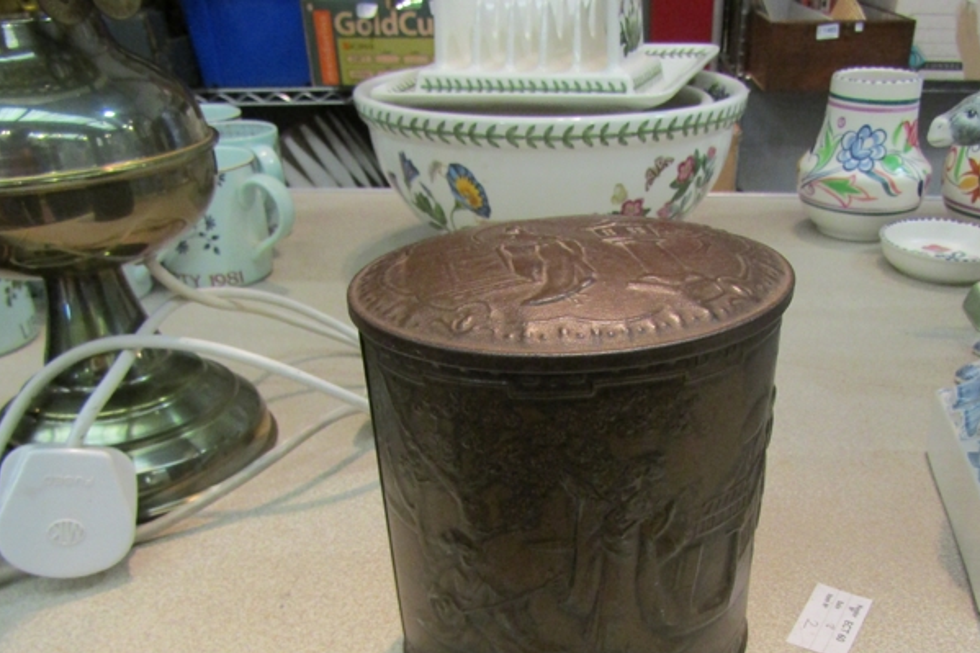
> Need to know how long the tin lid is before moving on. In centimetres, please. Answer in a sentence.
I'd say 13.8cm.
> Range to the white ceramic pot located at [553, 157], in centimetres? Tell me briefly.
Maybe 63.9cm.
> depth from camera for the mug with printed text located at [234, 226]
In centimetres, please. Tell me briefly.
70.0cm.
